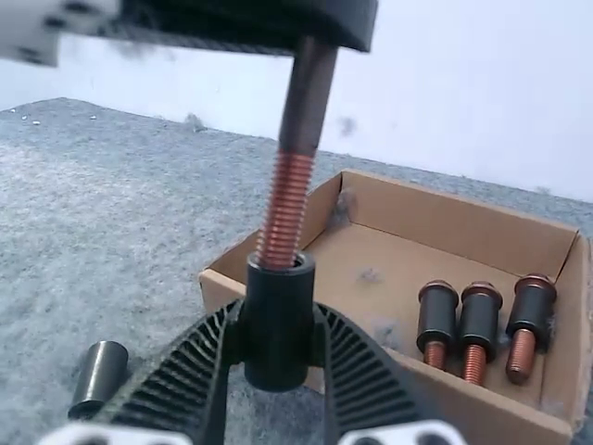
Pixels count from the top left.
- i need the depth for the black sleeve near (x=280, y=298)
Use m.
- 0.106 m
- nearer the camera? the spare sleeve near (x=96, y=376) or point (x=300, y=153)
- point (x=300, y=153)
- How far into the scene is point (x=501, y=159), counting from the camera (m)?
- 0.376 m
